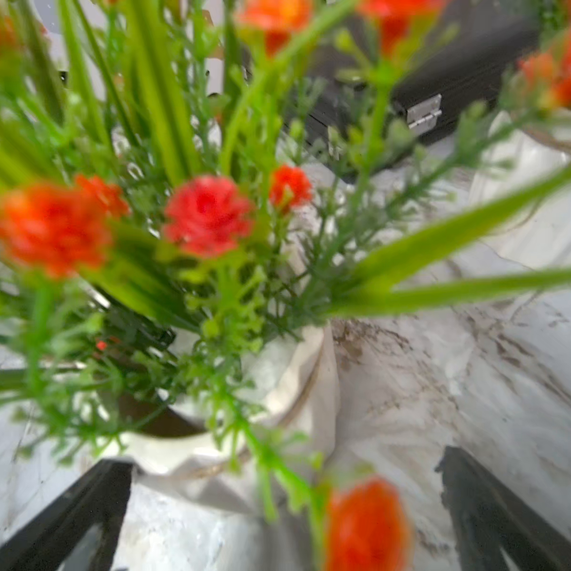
The black case at (434, 105) left of the gripper?
Answer: No.
How far forward is the black case at (434, 105), measured from the fingertips along where the gripper points? A rough figure will do. Write numbers in words.
Answer: Twenty-one centimetres.
What vertical offset, in the gripper frame, lies between the black case at (434, 105) and the gripper's approach axis? A rough figure will do. Write numbers in words.
Answer: Nine centimetres up.
